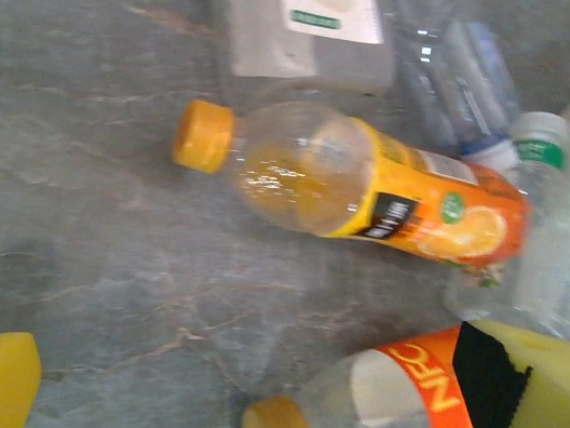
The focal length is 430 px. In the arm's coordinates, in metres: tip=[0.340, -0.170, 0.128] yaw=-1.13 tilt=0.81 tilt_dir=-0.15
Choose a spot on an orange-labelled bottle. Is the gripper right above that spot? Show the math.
Orange-labelled bottle: pixel (385, 402)
Going straight down, the gripper lands at: (120, 307)
Error right in the image ≈ 0.107 m
Error up in the image ≈ -0.044 m
Image right, in the arm's axes = (cos(yaw), sin(yaw)) = (cos(-1.13), sin(-1.13)) = (0.427, -0.904)
Image up, in the arm's axes = (-sin(yaw), cos(yaw)) = (0.904, 0.427)
Move = error right × image right + error up × image up = 0.107 × (0.427, -0.904) + (-0.044) × (0.904, 0.427) = (0.006, -0.116) m
Goal = tip + move = (0.340, -0.170) + (0.006, -0.116) = (0.346, -0.286) m
Distance to move = √(0.006² + (-0.116)²) = 0.116 m
Lined up (within 0.02 m)? 0.116 ≥ 0.02, so no
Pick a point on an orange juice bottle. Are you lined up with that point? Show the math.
Orange juice bottle: pixel (353, 187)
Going straight down, the gripper lands at: (120, 307)
Error right in the image ≈ 0.087 m
Error up in the image ≈ 0.052 m
Image right, in the arm's axes = (cos(yaw), sin(yaw)) = (cos(-1.13), sin(-1.13)) = (0.427, -0.904)
Image up, in the arm's axes = (-sin(yaw), cos(yaw)) = (0.904, 0.427)
Move = error right × image right + error up × image up = 0.087 × (0.427, -0.904) + 0.052 × (0.904, 0.427) = (0.084, -0.056) m
Goal = tip + move = (0.340, -0.170) + (0.084, -0.056) = (0.424, -0.226) m
Distance to move = √(0.084² + (-0.056)²) = 0.101 m
Lined up (within 0.02 m)? 0.101 ≥ 0.02, so no
